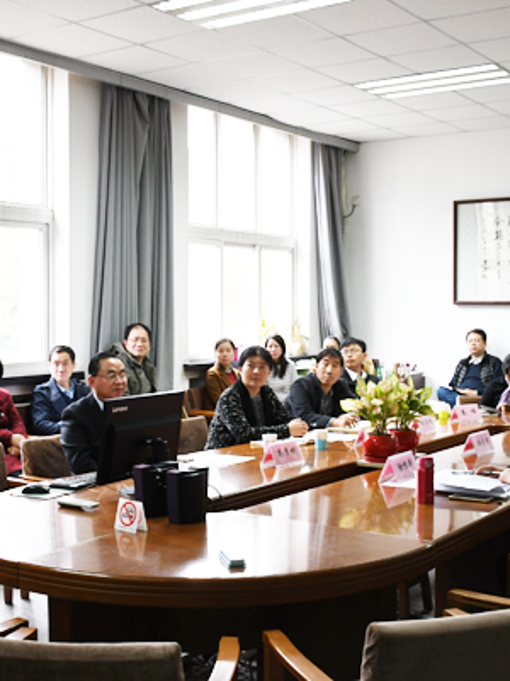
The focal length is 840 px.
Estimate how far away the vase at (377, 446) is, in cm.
400.8
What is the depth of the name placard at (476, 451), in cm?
427.0
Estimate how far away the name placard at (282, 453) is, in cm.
385.9
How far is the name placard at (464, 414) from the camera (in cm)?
559.2
